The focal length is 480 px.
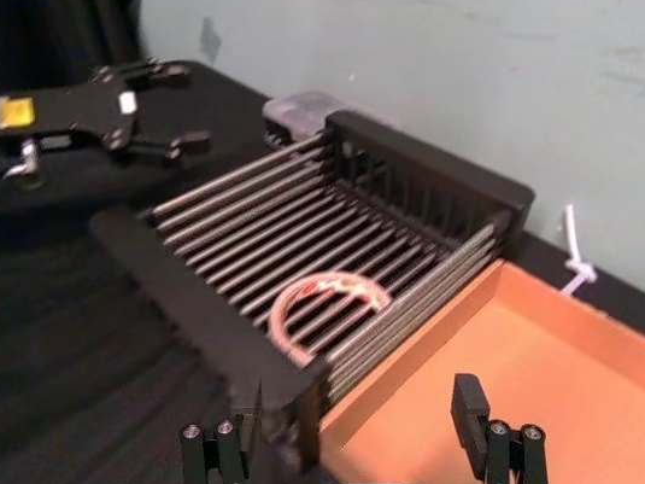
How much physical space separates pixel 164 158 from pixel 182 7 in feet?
1.980

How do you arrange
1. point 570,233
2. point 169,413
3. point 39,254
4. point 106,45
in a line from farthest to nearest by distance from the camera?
point 106,45 → point 39,254 → point 570,233 → point 169,413

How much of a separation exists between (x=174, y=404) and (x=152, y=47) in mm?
908

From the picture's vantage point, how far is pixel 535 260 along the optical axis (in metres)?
0.422

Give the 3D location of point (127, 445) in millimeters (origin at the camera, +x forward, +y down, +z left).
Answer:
(302, 129, 123)

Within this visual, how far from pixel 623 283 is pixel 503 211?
0.483 feet

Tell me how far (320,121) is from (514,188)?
0.259 metres

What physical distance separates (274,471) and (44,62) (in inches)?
40.19

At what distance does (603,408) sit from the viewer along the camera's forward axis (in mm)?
306

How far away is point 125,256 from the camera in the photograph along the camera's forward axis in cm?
31.3

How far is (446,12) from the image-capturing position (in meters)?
0.436

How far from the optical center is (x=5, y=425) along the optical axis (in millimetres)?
318

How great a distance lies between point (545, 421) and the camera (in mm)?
301

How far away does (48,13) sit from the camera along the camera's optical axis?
3.020ft

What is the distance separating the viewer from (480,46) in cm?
42.4

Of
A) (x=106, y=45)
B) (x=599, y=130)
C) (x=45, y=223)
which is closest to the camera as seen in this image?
(x=599, y=130)

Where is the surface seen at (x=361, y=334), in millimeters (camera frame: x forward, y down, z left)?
(266, 52, -22)

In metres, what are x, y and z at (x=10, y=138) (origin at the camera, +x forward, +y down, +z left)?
(0.361, -0.077, 0.233)

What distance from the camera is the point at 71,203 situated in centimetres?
51.9

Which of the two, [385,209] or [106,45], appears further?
[106,45]

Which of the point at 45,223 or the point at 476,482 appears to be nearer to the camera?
the point at 476,482

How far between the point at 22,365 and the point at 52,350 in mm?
21

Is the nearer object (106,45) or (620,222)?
(620,222)
